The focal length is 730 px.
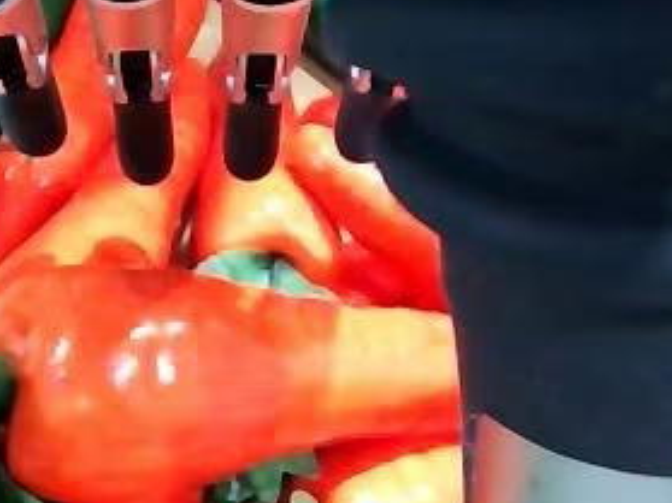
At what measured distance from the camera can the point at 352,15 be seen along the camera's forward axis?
0.065 meters

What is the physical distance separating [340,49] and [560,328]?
1.21 inches

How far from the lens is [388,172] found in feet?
0.224

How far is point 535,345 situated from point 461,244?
10mm

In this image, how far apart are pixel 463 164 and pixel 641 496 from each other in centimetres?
3.2

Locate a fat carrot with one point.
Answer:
[225, 391]

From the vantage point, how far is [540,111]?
5.4 centimetres

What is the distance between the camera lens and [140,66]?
13.9 cm

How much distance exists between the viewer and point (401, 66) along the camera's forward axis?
62 millimetres

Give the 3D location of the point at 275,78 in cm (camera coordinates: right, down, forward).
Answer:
(-1.2, -3.4, 14.8)

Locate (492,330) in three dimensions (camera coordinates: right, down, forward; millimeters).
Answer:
(13, 7, 64)

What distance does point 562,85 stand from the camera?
0.052m

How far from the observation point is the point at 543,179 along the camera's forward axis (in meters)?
0.056

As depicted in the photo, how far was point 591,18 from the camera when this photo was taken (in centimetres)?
5.0
